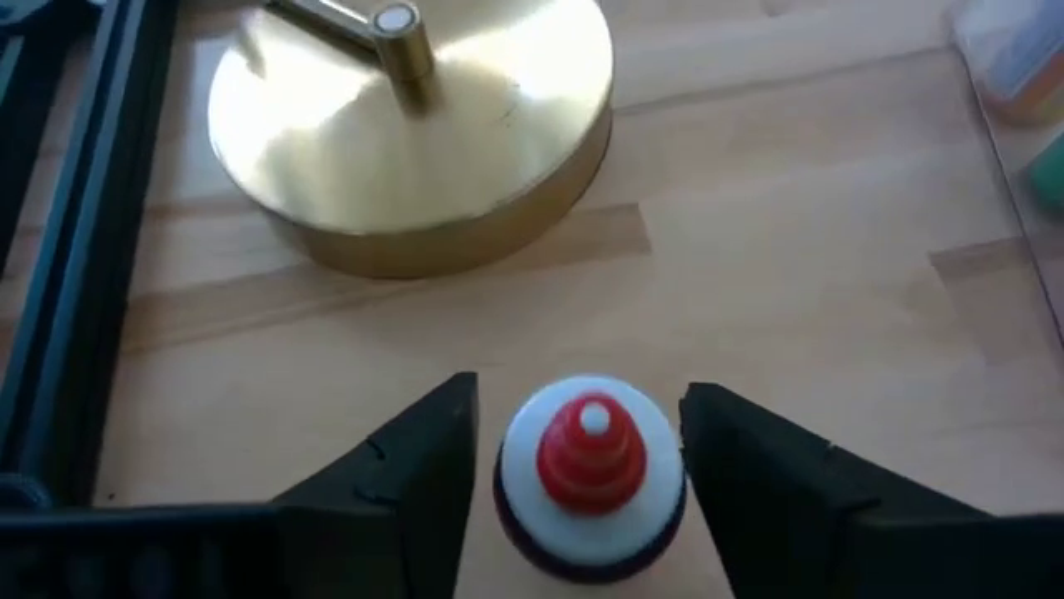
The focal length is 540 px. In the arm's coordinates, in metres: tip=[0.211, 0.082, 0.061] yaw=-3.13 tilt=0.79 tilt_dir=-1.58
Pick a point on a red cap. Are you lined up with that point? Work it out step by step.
Red cap: at (592, 450)
Where the gripper would land if it went straight down: (565, 457)
Error right in the picture: about -0.002 m
Error up in the picture: about -0.015 m
Picture right, in the arm's axes = (cos(yaw), sin(yaw)) = (cos(-3.13), sin(-3.13)) = (-1.000, -0.012)
Picture up, in the arm's axes = (-sin(yaw), cos(yaw)) = (0.012, -1.000)
Move = error right * picture right + error up * picture up = -0.002 * (-1.000, -0.012) + (-0.015) * (0.012, -1.000) = (0.002, 0.015) m
Target = tip + move = (0.211, 0.082) + (0.002, 0.015) = (0.213, 0.097) m
Distance to move = sqrt(0.002^2 + 0.015^2) = 0.015 m
Lined up (within 0.02 m)? 0.015 < 0.02, so yes
